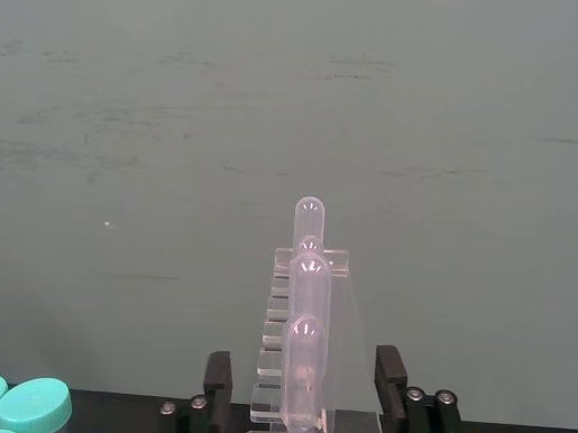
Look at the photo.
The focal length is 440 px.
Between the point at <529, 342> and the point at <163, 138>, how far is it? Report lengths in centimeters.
I get 62.7 cm.
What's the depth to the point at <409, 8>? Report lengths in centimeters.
It's roughly 52.6 cm from the lens.
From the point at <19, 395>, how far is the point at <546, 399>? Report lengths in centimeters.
Around 77.4 cm, point to point.
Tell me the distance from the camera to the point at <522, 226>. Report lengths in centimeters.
Maybe 61.2 cm.
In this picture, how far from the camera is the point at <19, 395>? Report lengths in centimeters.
Approximately 23.5 cm.
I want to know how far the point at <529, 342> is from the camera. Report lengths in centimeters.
The depth is 68.3 cm.
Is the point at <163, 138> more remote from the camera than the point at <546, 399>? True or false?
false
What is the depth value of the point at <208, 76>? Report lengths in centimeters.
Close to 57.1 cm.
